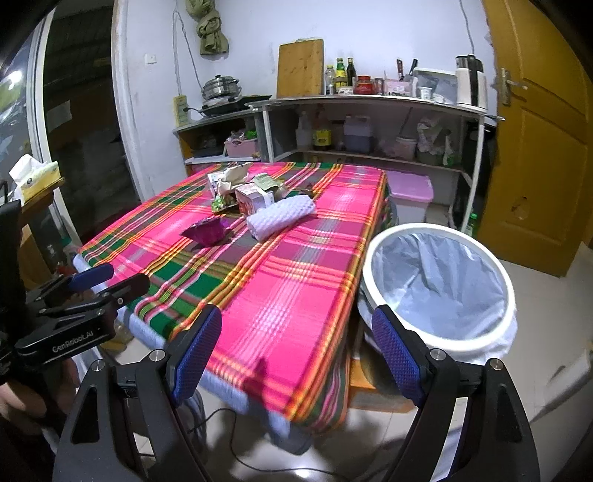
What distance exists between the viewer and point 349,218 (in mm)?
348

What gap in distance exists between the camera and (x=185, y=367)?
7.0cm

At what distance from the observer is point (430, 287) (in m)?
0.383

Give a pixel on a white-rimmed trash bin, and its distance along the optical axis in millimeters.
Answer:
(437, 289), 371 millimeters

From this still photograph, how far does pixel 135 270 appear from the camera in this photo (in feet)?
0.942

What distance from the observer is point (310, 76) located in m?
1.105

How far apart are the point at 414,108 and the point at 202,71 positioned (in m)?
1.540

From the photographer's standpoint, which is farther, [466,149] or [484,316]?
[466,149]

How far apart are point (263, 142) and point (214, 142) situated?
1.526 feet

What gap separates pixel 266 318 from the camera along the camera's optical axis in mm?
210

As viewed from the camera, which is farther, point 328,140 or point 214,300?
point 328,140

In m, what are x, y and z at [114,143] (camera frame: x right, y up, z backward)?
(-2.376, 1.391, -2.050)

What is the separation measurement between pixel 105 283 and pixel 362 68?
58.80 inches

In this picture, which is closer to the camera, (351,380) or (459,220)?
(351,380)

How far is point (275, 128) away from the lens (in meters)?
1.116

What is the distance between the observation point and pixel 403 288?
16.55 inches

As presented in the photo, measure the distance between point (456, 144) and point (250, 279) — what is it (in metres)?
1.331

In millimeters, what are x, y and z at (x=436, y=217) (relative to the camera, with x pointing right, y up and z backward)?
(913, 203, -1260)
